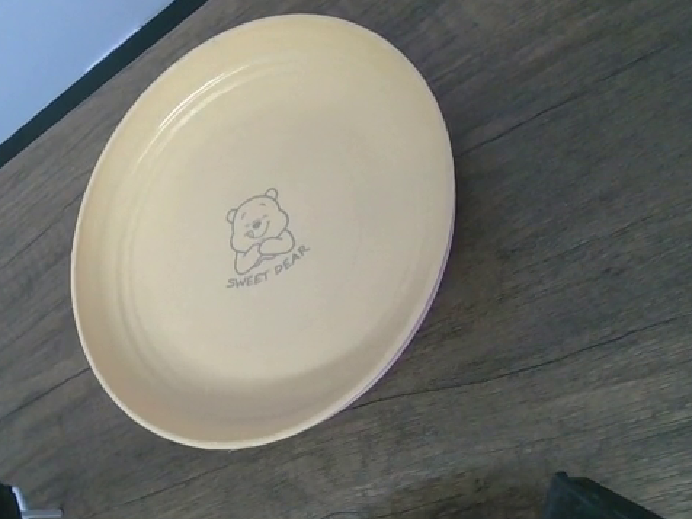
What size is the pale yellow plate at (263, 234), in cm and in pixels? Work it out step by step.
Physical size ≈ 19.3 cm
Edge pixels: (162, 435), (365, 30)
Size in the image = sqrt((365 - 162)^2 + (435 - 30)^2) = 453 px
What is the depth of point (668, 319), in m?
0.20
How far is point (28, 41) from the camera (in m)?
0.36
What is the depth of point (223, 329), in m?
0.27
